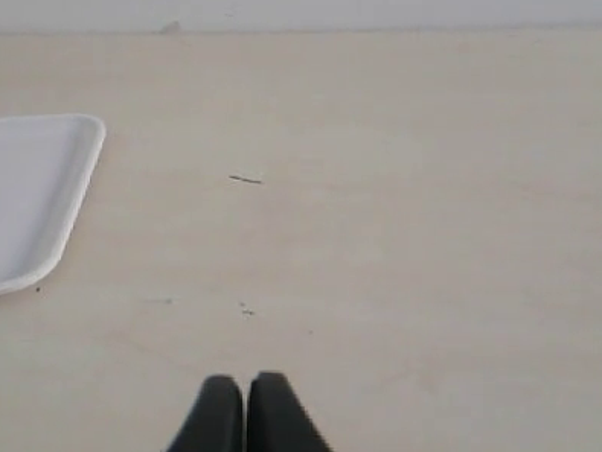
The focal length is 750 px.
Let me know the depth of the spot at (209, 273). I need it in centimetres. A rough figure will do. About 41 centimetres from the camera.
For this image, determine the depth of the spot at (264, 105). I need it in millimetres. Around 555 millimetres.
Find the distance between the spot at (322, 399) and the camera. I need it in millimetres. Its depth is about 334 millimetres.
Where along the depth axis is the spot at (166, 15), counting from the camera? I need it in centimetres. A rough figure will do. Depth: 67 centimetres.
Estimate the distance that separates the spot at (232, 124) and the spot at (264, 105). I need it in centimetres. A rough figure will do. Roughly 3 centimetres in a straight line.
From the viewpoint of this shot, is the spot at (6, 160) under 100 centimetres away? Yes
